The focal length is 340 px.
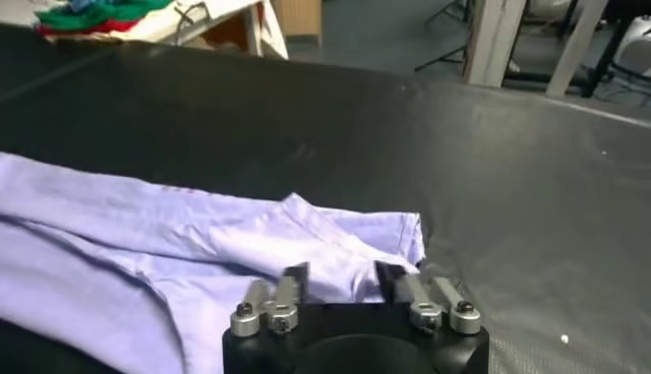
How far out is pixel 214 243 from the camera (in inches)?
13.18

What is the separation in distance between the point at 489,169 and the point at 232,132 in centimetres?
38.1

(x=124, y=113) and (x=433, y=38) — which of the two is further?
(x=433, y=38)

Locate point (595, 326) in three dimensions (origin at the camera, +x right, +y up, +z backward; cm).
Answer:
(22.4, -11.2, -27.8)

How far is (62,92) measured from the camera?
0.69 m

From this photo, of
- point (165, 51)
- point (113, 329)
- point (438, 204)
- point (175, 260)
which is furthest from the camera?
point (165, 51)

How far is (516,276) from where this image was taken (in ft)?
1.04

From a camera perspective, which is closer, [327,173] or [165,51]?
[327,173]

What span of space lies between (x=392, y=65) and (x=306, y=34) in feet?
2.39

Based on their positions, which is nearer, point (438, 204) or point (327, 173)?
point (438, 204)

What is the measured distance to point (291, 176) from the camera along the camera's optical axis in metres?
0.45

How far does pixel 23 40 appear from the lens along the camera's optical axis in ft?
3.23

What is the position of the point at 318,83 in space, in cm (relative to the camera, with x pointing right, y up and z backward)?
(-1.6, 20.6, -63.1)

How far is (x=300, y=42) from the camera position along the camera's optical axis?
2998 mm

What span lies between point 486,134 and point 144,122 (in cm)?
55.7

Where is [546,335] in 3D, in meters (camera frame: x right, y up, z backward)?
(0.182, -0.118, -0.275)

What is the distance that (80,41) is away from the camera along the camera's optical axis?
3.073ft

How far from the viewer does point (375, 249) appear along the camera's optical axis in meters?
0.33

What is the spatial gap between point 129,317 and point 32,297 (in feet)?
0.35

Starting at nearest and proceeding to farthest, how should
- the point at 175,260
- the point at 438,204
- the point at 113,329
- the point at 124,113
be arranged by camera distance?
the point at 113,329 → the point at 175,260 → the point at 438,204 → the point at 124,113

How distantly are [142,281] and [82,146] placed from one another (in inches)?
13.45

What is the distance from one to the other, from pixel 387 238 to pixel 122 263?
0.27 m

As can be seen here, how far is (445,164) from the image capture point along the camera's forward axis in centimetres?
44.1
